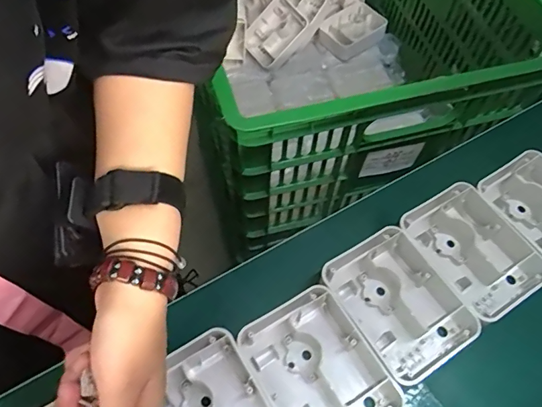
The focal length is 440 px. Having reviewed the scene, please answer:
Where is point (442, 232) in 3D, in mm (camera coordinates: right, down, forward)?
(185, 31, 475)

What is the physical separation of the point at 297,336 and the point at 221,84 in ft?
0.91

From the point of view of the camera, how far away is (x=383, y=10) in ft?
3.24

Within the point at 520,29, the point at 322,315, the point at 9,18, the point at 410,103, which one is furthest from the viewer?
the point at 520,29

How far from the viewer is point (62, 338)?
1.533ft

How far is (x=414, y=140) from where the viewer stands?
59.4 cm

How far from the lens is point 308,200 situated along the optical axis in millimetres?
668

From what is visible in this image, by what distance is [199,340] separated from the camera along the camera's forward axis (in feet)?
1.28

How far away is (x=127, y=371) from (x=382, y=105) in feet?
1.27

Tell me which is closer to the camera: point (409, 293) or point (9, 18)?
point (9, 18)

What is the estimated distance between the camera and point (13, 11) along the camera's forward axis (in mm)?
194

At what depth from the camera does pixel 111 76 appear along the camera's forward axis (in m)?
0.29

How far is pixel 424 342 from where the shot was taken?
41.7cm

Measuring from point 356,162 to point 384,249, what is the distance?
0.594ft

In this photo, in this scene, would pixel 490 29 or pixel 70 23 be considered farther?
pixel 490 29

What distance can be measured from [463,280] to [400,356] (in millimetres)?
102

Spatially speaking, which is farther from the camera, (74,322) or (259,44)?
(259,44)

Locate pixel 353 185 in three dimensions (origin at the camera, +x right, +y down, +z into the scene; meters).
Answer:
(0.124, -0.027, 0.662)

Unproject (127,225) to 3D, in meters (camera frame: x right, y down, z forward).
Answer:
(-0.091, 0.014, 0.280)

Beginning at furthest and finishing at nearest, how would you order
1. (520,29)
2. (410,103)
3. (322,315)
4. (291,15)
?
(291,15)
(520,29)
(410,103)
(322,315)

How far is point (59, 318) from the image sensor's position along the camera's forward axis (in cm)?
44.8

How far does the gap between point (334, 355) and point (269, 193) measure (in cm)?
24.8

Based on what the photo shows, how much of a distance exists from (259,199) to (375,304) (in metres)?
0.24
